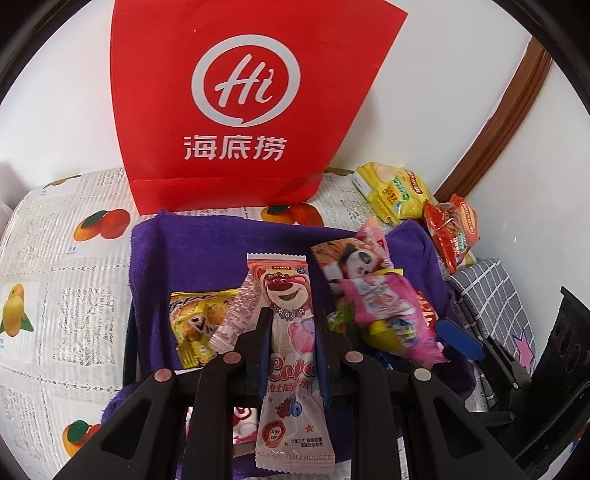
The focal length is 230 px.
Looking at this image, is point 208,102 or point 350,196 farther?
point 350,196

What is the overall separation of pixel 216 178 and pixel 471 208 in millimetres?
471

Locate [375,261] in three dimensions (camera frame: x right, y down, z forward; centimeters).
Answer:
(7.5, 2.0, 20.2)

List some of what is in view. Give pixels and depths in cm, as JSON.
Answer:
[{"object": "purple cloth", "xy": [207, 251], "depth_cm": 19.7}, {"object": "pale pink bear-print snack packet", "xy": [288, 291], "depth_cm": 11.4}]

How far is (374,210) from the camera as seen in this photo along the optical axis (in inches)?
13.62

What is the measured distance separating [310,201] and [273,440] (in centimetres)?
28.7

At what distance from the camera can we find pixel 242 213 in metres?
0.262

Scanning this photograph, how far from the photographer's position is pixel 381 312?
15.0cm

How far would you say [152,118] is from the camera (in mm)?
137

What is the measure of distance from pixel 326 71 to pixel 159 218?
0.630ft

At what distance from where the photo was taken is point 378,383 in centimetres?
5.9

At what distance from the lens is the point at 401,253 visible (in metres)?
0.263

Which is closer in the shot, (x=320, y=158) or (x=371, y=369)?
(x=371, y=369)

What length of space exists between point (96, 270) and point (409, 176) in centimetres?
47.2

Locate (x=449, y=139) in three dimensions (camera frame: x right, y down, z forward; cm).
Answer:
(35.8, -24.0, 39.8)

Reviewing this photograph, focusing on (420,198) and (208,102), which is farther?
(420,198)

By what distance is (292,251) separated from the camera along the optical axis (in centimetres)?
22.2

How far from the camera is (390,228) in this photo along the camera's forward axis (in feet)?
1.057
